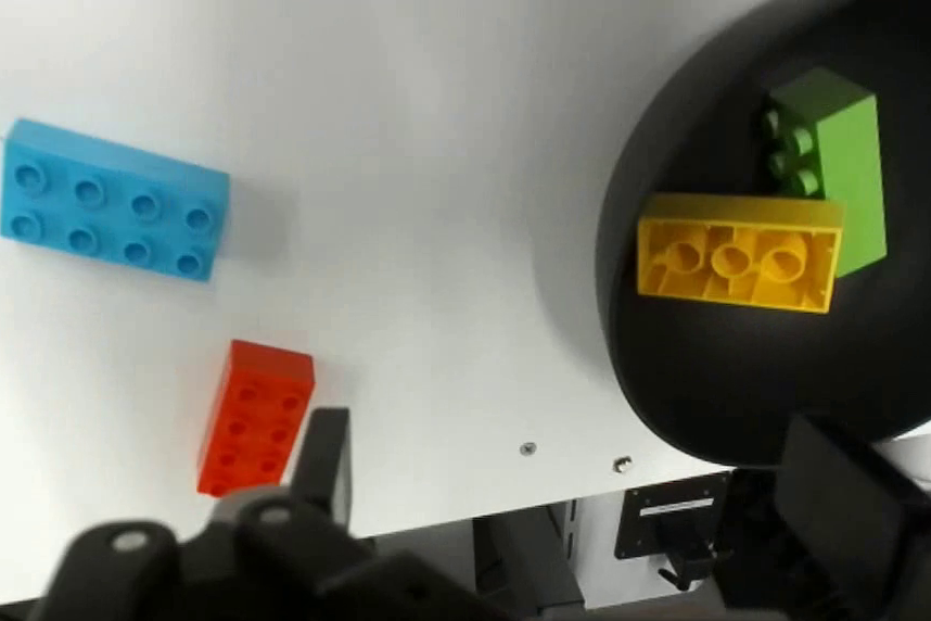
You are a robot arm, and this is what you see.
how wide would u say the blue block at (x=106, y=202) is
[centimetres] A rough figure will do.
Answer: Best guess: 4 cm.
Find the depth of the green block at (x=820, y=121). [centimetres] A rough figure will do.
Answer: Around 25 cm.
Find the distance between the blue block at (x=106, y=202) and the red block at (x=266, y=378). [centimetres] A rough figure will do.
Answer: 8 cm
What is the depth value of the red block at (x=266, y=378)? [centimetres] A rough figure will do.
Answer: About 29 cm from the camera.
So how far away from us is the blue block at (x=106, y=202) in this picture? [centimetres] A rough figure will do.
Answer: The camera is 25 cm from the blue block at (x=106, y=202).
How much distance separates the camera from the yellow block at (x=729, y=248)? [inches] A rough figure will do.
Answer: Depth: 11 in.
